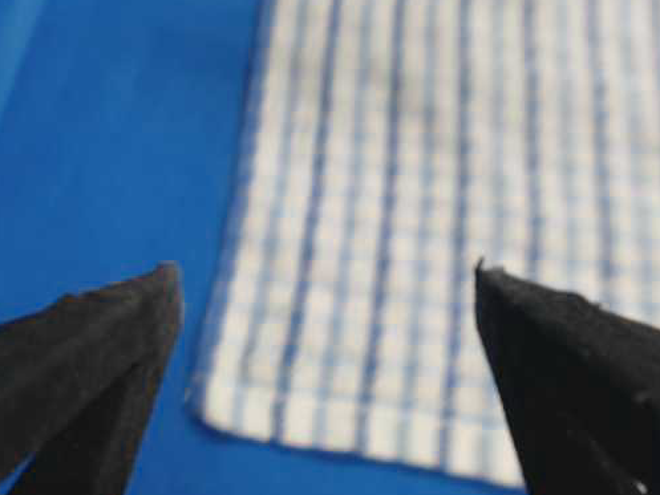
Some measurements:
### I'd like the distance from the camera to pixel 145,212.
31.0 cm

### Along the viewing direction, how far away is pixel 636,203?
32.3 cm

### I'm trying to tell which is farther from the camera, pixel 160,146 or pixel 543,364.
Pixel 160,146

### Estimate the distance from the camera to pixel 280,449.
27.1 cm

### At what distance from the camera does pixel 503,487 appear?
26.9 cm

### Quick one: depth of pixel 310,493?
26.4 cm

